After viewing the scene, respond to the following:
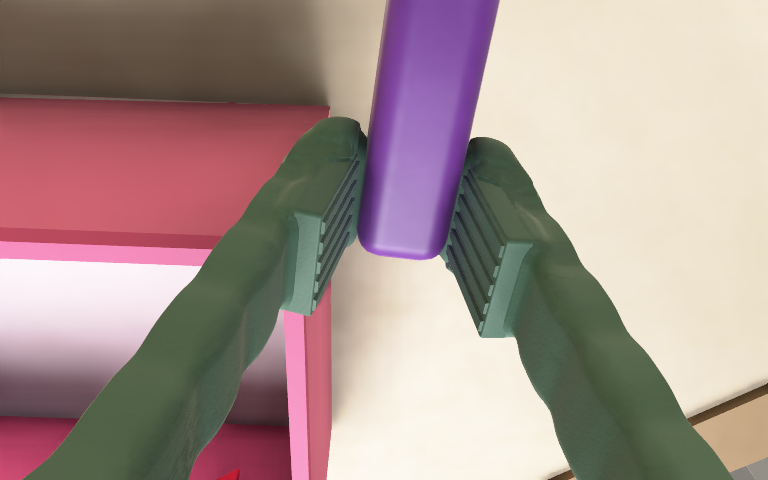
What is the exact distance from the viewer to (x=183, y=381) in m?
0.098

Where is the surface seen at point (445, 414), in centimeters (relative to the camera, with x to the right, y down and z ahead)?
(2.8, 8.0, 32.8)

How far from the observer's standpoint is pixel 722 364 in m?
0.309

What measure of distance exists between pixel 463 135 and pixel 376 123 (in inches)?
0.74

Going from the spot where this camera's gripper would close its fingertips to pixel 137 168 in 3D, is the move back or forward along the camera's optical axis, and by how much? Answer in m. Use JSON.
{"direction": "forward", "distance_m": 0.027}

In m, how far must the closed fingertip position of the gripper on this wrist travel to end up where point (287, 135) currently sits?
0.064

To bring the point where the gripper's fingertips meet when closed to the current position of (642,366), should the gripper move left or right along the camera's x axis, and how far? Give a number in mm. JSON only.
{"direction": "right", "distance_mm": 36}

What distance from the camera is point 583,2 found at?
226 millimetres

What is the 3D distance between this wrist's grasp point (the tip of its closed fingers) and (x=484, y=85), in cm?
8.2

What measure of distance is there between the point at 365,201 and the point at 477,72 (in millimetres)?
38

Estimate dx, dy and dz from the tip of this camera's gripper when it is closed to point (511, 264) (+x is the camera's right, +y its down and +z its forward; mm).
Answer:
(20, 18, -35)

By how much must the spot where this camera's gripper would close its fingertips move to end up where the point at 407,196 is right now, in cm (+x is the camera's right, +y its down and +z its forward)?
(0.0, 0.3, -1.8)

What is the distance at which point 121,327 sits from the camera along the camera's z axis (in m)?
0.297

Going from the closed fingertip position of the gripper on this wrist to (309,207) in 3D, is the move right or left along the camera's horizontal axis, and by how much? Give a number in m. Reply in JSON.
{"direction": "left", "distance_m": 0.019}

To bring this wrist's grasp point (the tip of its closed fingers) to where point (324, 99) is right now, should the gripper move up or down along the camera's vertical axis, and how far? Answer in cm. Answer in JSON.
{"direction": "up", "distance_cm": 3.6}

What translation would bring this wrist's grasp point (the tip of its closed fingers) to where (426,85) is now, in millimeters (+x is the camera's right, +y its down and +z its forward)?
(4, -19, -32)

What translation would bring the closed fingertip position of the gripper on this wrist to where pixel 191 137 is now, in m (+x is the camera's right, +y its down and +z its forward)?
(-0.065, -0.019, 0.045)

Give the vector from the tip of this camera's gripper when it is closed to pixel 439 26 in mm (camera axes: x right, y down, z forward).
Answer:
(6, -29, -38)

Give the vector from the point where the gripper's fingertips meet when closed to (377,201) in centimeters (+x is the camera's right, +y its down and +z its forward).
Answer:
(-0.6, 0.4, -1.7)

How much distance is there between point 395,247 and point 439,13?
54 millimetres
